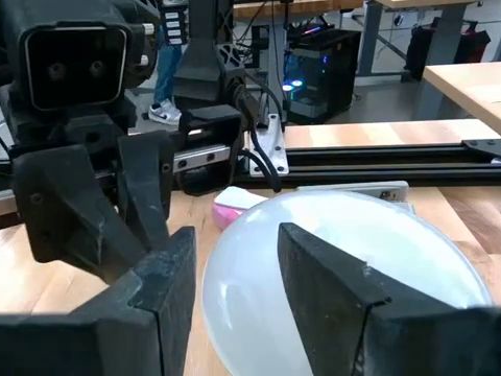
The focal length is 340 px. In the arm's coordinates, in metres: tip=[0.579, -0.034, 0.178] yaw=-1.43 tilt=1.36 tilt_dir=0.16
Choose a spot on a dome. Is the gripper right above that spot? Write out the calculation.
Dome: pixel (396, 245)
Going straight down, the gripper lands at: (243, 310)
Error right in the image ≈ 0.061 m
Error up in the image ≈ 0.016 m
Image right, in the arm's axes = (cos(yaw), sin(yaw)) = (cos(-1.43), sin(-1.43)) = (0.140, -0.990)
Image up, in the arm's axes = (-sin(yaw), cos(yaw)) = (0.990, 0.140)
Move = error right × image right + error up × image up = 0.061 × (0.140, -0.990) + 0.016 × (0.990, 0.140) = (0.024, -0.058) m
New position = tip + move = (0.579, -0.034) + (0.024, -0.058) = (0.603, -0.092) m
Distance to move = √(0.024² + (-0.058)²) = 0.063 m
Lined up (within 0.02 m)? 0.063 ≥ 0.02, so no
